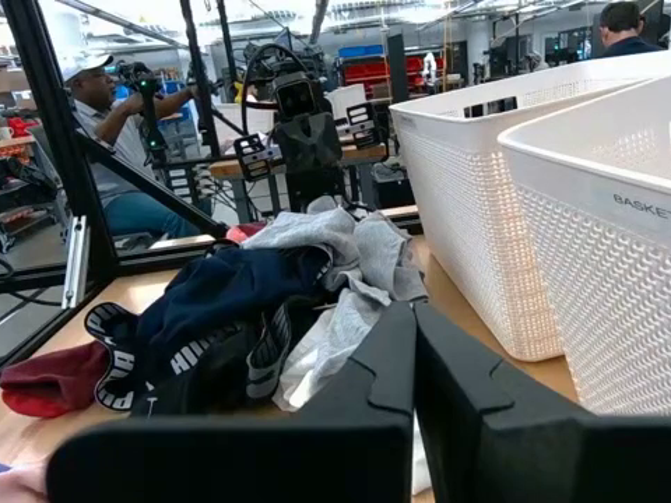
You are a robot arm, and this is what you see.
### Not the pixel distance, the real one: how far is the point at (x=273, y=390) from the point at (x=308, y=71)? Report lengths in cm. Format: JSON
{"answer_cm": 39}

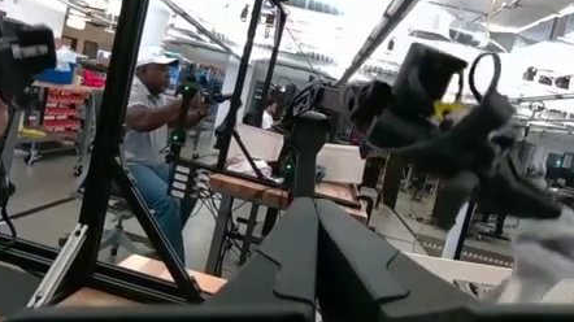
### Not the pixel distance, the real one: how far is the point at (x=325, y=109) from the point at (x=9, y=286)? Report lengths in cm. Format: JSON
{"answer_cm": 67}

